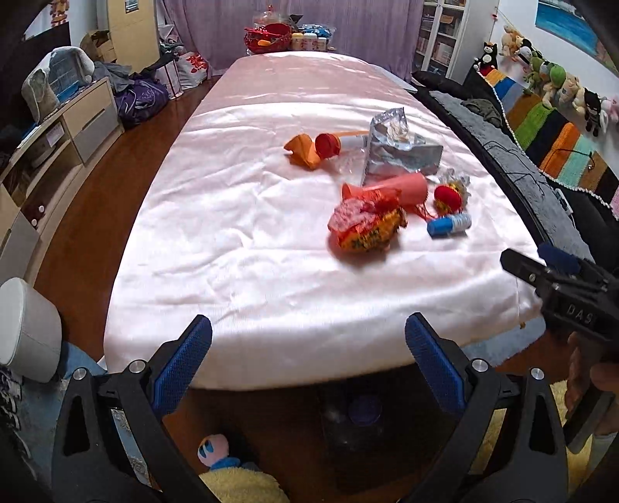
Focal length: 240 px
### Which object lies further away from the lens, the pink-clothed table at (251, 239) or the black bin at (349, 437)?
Probably the black bin.

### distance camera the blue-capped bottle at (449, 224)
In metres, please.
It's 0.218 m away.

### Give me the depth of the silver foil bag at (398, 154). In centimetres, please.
I'd say 23.5 cm.

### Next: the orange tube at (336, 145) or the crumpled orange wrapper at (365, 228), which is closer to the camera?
The crumpled orange wrapper is nearer.

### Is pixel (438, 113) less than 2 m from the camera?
yes

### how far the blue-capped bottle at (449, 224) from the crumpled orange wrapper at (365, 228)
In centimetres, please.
Roughly 10.8 cm.

